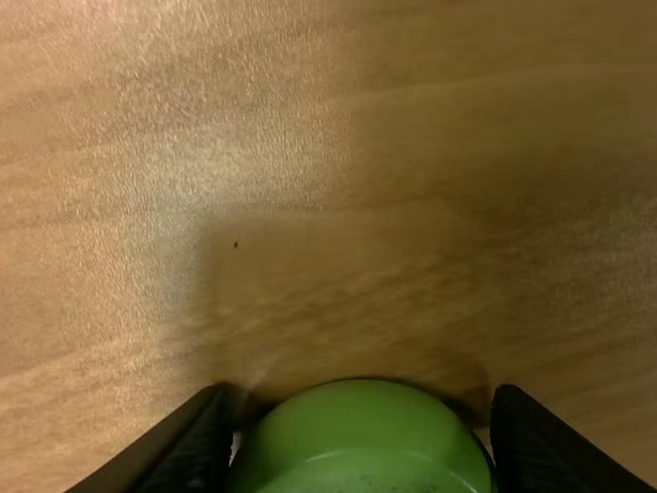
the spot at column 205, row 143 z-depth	8.0 centimetres
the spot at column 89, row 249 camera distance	8.6 centimetres
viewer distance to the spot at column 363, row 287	8.7 centimetres
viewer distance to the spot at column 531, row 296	8.7 centimetres
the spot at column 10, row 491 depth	10.4 centimetres
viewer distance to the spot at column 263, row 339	9.1 centimetres
